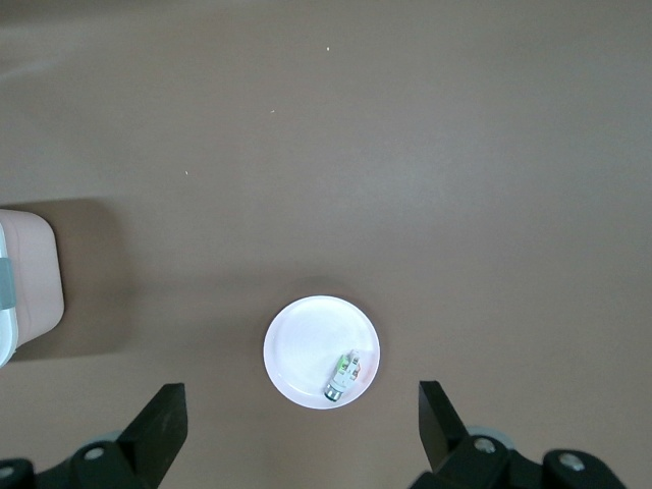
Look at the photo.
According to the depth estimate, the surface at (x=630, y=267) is 62 centimetres from the camera.
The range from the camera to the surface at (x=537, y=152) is 61 centimetres.
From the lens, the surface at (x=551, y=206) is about 61 centimetres away.
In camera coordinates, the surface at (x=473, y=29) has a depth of 60 centimetres.
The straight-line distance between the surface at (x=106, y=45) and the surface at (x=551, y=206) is 74 centimetres.
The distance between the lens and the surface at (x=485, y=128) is 61 centimetres.
